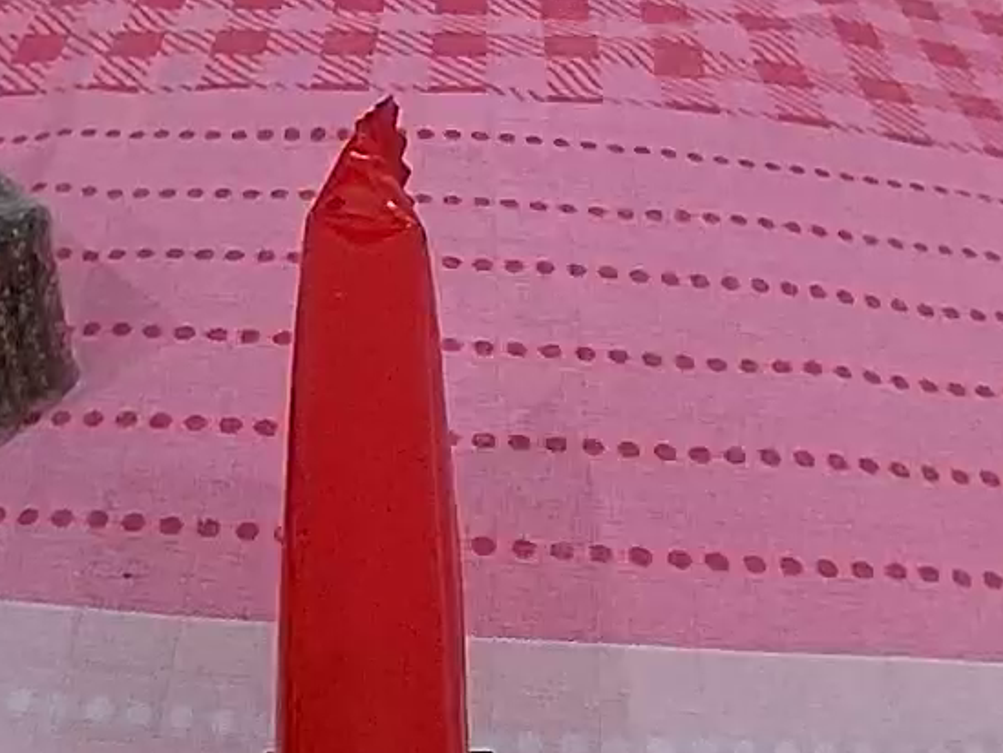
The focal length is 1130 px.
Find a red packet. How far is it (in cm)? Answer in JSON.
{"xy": [371, 653], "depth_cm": 8.5}
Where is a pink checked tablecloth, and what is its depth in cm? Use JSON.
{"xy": [934, 141], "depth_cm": 22.4}
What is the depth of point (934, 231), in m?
0.20
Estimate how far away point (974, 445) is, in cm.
16.6
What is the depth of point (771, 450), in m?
0.17
